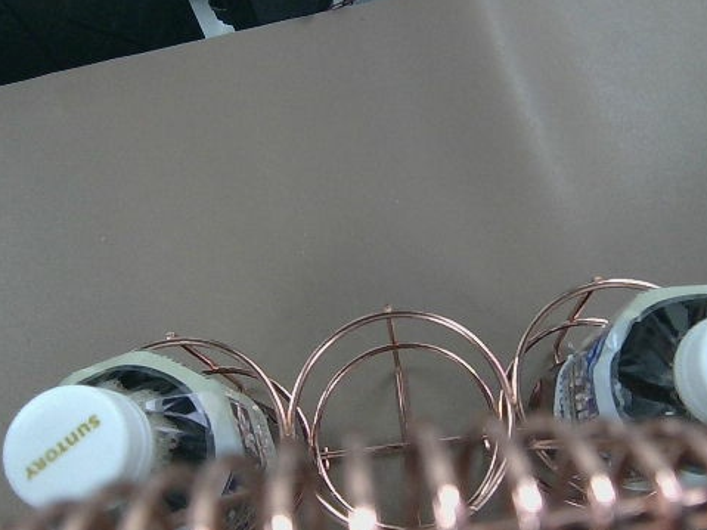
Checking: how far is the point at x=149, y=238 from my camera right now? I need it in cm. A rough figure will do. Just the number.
42

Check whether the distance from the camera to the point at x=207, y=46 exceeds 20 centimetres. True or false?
true

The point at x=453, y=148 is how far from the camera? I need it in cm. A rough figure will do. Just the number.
42

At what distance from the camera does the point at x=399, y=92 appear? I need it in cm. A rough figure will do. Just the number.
44

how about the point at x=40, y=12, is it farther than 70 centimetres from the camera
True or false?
false

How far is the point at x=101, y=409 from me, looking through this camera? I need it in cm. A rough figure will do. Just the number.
17

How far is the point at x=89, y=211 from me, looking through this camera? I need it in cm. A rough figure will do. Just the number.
43

